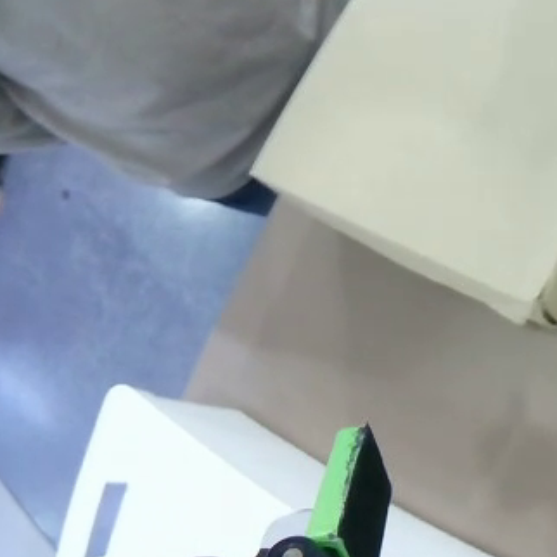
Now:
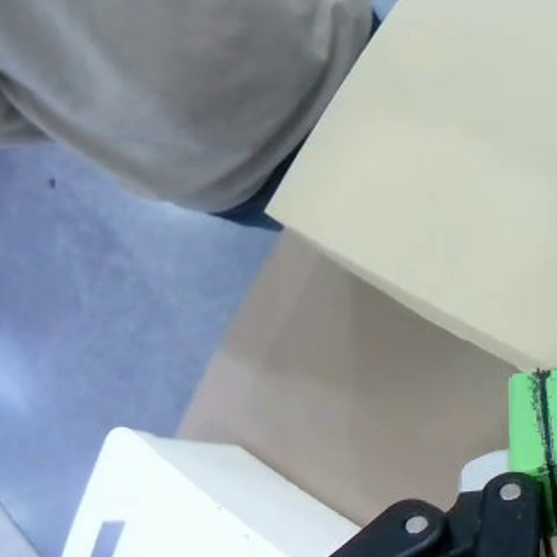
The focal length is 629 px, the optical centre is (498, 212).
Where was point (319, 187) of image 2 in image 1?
[301, 147]
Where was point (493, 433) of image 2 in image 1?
[481, 384]
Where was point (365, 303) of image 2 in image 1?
[356, 265]
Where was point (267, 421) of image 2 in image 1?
[266, 385]
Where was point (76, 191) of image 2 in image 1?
[91, 200]
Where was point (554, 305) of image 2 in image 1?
[521, 241]
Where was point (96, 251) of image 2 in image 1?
[112, 258]
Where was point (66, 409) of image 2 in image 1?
[88, 414]
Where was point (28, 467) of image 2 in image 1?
[53, 475]
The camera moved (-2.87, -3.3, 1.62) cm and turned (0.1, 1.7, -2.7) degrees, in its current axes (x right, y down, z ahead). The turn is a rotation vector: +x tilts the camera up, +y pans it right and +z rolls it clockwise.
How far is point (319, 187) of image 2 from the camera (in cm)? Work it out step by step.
Match in image 1: (301, 147)
Lens distortion: too large to triangulate
Depth ≈ 38.0 cm
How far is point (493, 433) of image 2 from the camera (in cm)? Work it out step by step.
Match in image 1: (481, 384)
Lens distortion: too large to triangulate
Depth ≈ 44.0 cm
